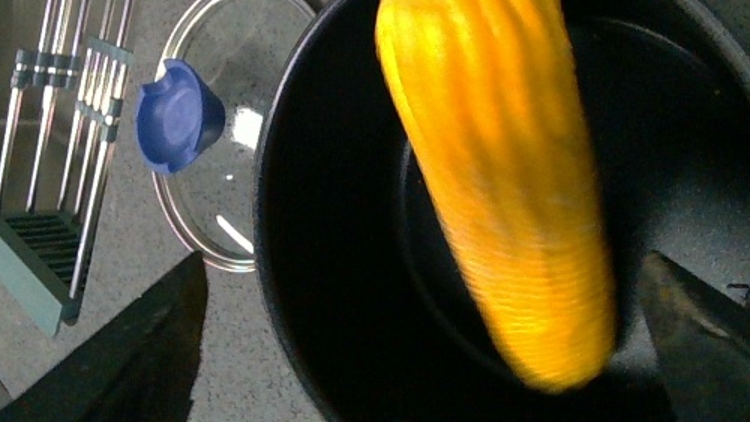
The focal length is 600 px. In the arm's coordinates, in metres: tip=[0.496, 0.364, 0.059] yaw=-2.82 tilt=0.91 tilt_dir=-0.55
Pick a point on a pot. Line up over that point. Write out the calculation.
Pot: at (377, 320)
Going straight down, the gripper lands at: (600, 242)
Gap right in the image: about -0.089 m
Gap up in the image: about -0.035 m
Image right, in the arm's axes = (cos(yaw), sin(yaw)) = (cos(-2.82), sin(-2.82)) = (-0.949, -0.316)
Image up, in the arm's axes = (-sin(yaw), cos(yaw)) = (0.316, -0.949)
Move = gap right * image right + gap up * image up = -0.089 * (-0.949, -0.316) + (-0.035) * (0.316, -0.949) = (0.073, 0.061) m
Goal = tip + move = (0.496, 0.364) + (0.073, 0.061) = (0.569, 0.425) m
Distance to move = sqrt(0.073^2 + 0.061^2) = 0.095 m
Lined up before moving (within 0.02 m)? 0.095 >= 0.02, so no
